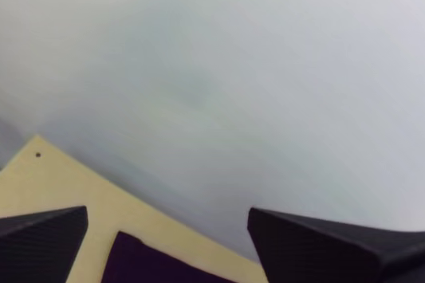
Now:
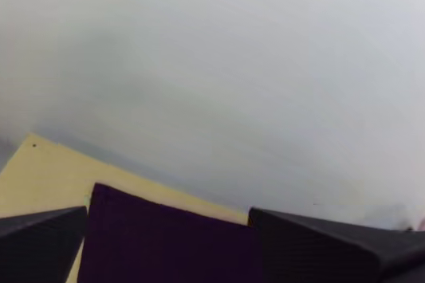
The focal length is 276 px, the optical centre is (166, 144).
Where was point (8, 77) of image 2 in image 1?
[20, 47]
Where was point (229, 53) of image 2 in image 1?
[361, 82]
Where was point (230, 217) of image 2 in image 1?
out of view
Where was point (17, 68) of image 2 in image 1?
[33, 37]
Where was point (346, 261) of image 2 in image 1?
on the gripper
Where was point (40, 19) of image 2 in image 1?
out of view
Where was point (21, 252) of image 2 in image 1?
on the gripper
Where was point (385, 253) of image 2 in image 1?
on the gripper
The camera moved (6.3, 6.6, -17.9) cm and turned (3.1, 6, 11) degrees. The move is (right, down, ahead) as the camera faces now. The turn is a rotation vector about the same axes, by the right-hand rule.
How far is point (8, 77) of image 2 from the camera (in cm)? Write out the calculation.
In image 1: (20, 47)
Lens distortion: too large to triangulate
Depth ≈ 51.6 cm
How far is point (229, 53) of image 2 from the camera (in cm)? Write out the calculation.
In image 1: (361, 82)
Lens distortion: too large to triangulate
Depth ≈ 43.9 cm
